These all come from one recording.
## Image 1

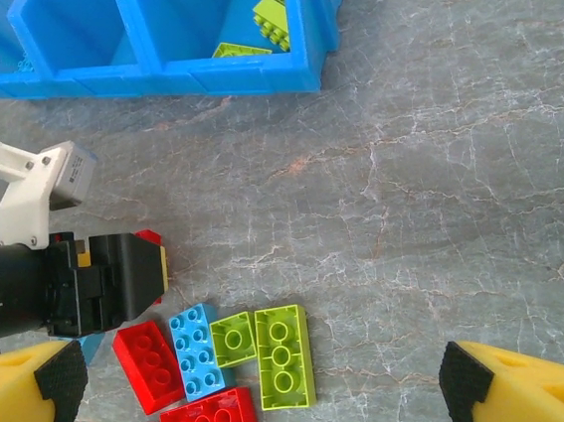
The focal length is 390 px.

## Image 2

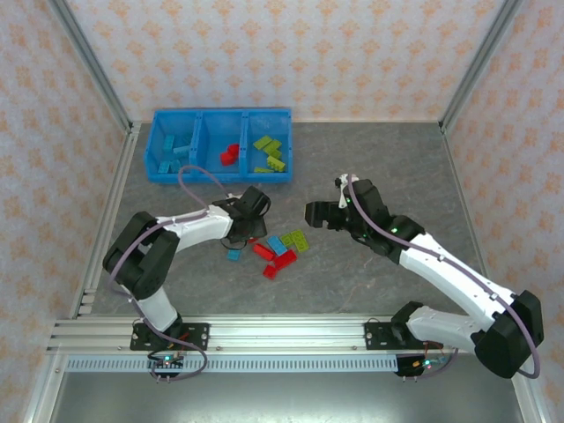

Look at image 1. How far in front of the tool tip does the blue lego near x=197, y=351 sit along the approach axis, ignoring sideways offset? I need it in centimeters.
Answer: 14.3 cm
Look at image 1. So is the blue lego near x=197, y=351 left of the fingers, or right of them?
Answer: left
